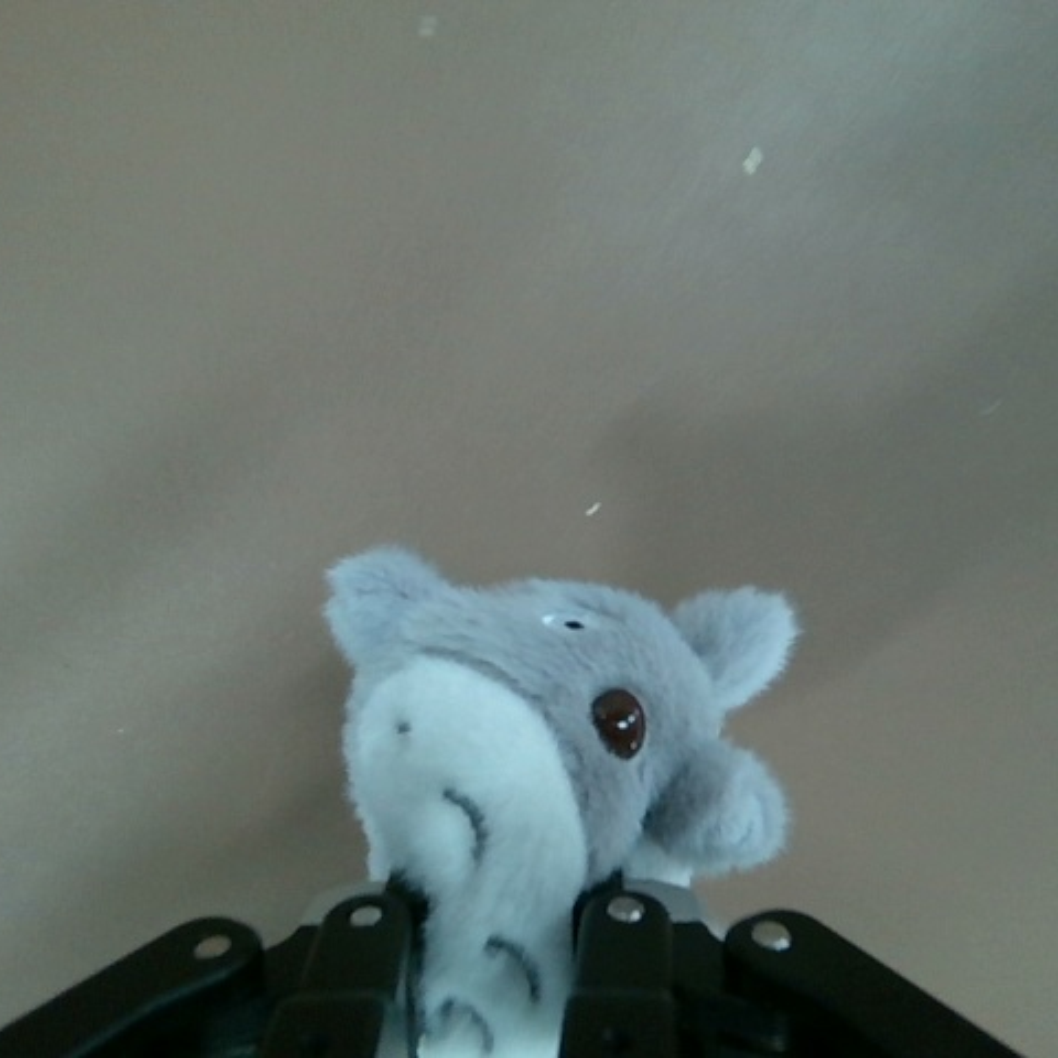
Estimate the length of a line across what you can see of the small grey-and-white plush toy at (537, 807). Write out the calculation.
Physical span ≈ 7.3 cm
Edge pixels: (352, 797), (785, 822)
Span in pixels = √((785 − 352)² + (822 − 797)²) = 434 px
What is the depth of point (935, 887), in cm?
30.0
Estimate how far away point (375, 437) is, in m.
0.28
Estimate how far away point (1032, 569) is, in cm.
28.4
